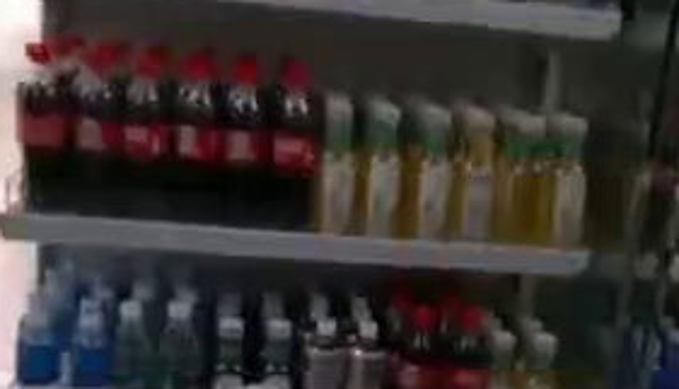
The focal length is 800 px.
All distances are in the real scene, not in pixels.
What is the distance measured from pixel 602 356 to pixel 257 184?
0.58m

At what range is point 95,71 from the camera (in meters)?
1.17

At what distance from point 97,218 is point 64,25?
0.48m

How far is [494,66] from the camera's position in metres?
1.56

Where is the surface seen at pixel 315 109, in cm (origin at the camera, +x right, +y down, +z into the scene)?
(-3.7, -12.4, 122.1)

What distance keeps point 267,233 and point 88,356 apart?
1.074 ft

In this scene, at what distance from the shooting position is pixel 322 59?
1501 millimetres

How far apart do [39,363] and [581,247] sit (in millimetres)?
851

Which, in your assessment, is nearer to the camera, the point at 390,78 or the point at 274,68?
the point at 274,68

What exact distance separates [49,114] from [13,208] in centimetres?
14.4

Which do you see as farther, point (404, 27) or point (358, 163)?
point (404, 27)

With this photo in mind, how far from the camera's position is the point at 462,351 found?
1240 mm

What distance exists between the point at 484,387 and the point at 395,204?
33.1 centimetres

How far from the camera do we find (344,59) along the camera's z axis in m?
1.51

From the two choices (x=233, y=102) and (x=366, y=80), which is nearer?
(x=233, y=102)

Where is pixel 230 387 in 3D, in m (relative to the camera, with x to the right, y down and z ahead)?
(-0.170, 0.301, 1.215)

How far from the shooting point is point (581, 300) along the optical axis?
1270mm

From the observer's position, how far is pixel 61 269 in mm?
1396

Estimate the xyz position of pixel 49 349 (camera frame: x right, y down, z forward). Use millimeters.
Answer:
(-435, 232, 1171)

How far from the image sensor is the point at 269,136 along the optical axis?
118.7cm

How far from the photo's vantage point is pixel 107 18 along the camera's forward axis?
144.4cm
